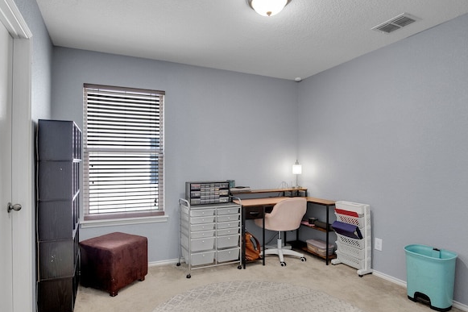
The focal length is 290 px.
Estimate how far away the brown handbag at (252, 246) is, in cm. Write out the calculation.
Edges: (248, 231), (249, 261)
True span ≈ 38.7 cm
Span in pixels = √((249 − 248)² + (261 − 231)²) = 30 px
Depth = focal length × true span ÷ span in pixels = 290 × 38.7 ÷ 30 = 374.1 cm
